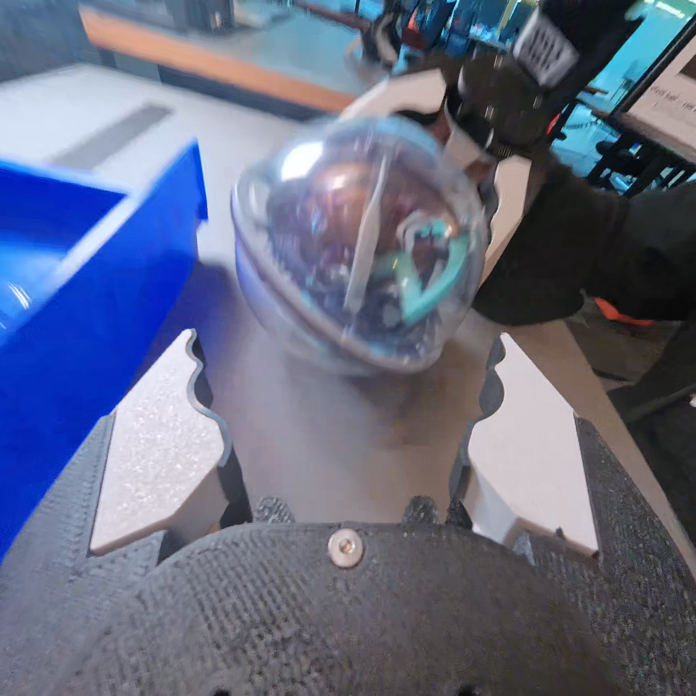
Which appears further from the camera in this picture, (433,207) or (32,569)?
(433,207)

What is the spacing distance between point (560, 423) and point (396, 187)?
119 millimetres

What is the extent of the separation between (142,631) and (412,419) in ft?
0.656

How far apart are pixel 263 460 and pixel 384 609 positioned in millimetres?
154

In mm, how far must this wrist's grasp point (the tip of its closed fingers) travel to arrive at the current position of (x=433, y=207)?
70

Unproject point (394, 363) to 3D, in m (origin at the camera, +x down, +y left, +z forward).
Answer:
(0.008, -0.023, 0.146)

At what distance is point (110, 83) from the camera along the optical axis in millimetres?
489

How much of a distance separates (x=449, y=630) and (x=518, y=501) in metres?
0.030

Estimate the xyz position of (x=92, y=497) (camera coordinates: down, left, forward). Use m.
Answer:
(0.031, 0.053, 0.061)

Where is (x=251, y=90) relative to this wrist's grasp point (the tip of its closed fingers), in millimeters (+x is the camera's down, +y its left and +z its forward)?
(-470, 181, 396)

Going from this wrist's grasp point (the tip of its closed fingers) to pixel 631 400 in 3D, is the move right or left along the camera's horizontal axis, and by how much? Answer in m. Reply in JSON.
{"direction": "right", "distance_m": 0.285}

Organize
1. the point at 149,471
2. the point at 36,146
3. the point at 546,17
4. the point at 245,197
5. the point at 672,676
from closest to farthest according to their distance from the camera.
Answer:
the point at 672,676, the point at 149,471, the point at 245,197, the point at 546,17, the point at 36,146

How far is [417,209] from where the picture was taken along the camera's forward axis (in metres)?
0.141

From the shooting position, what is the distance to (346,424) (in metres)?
0.210

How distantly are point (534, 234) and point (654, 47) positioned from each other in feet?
21.372

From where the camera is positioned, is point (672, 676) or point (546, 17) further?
point (546, 17)

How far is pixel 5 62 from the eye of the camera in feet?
1.411

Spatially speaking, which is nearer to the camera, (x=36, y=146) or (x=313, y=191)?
(x=313, y=191)

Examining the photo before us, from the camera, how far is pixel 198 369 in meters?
0.097

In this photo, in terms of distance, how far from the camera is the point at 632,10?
149mm

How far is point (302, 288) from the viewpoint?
0.133 meters

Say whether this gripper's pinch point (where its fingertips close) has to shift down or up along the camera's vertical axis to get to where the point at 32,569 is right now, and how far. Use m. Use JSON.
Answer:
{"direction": "down", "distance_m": 0.053}

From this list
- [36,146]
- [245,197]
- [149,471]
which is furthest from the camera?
[36,146]

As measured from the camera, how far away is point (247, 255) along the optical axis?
138mm

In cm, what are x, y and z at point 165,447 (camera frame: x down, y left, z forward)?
(2.4, 4.4, 7.1)

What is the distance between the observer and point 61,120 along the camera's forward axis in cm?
38.0

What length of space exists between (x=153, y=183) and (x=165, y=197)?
0.020 meters
